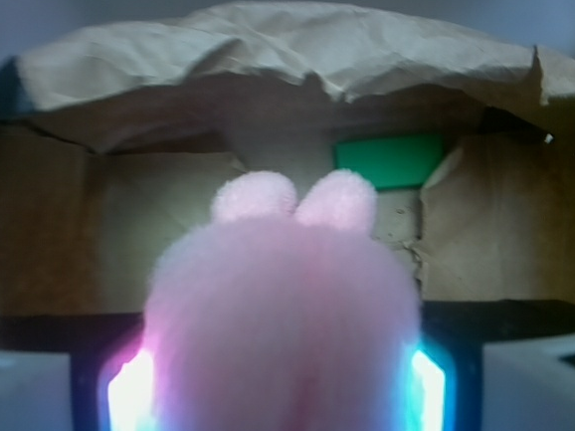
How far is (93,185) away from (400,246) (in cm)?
21.7

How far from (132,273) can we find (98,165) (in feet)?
0.274

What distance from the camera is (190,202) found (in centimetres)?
22.6

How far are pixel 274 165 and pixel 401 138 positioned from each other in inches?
3.46

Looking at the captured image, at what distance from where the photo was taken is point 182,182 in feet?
0.749

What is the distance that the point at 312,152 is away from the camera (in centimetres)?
23.1

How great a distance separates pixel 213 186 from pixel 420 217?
14.0 cm

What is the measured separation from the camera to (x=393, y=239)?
0.709ft

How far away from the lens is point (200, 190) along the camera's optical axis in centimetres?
22.7

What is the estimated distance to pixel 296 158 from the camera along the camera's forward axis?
0.230 m

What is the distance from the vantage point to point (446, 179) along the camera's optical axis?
22.0 cm

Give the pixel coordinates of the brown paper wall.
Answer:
(257, 56)

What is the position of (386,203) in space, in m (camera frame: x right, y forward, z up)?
(0.065, 0.221, 0.008)

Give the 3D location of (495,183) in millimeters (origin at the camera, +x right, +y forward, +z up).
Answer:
(139, 221, 21)

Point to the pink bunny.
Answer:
(282,324)

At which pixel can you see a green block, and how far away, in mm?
(388, 159), 223 mm

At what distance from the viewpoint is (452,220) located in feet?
0.706
